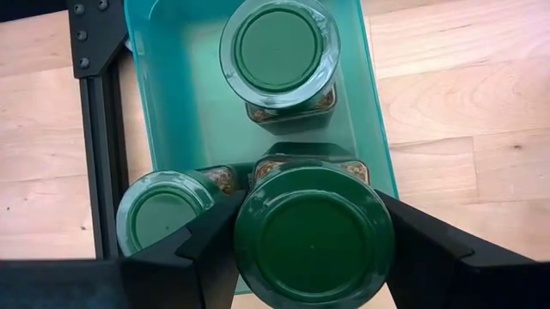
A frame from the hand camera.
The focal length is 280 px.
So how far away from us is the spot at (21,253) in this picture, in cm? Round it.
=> 24
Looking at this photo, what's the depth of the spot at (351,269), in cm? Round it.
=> 8
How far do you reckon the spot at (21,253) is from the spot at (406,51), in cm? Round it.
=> 36
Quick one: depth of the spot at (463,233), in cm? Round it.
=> 7
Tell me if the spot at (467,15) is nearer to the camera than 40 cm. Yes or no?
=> yes
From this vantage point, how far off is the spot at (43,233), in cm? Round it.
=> 24
